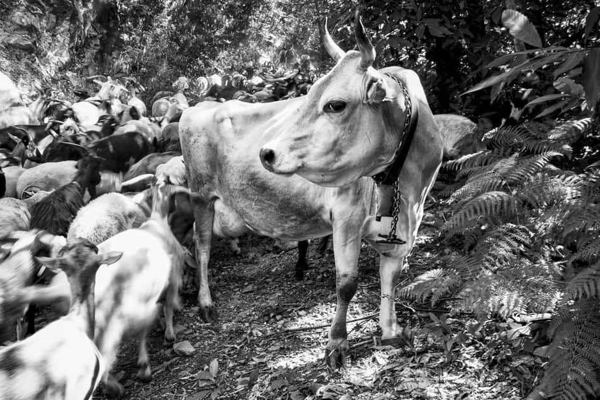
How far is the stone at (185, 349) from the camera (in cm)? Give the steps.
Edges: (172, 348), (195, 348)
True size ≈ 23.3 cm
Size in the image = 195 − 172 = 23 px
Focal length ≈ 480 px
Depth = focal length × true size ÷ size in the image = 480 × 23.3 ÷ 23 = 486.3 cm
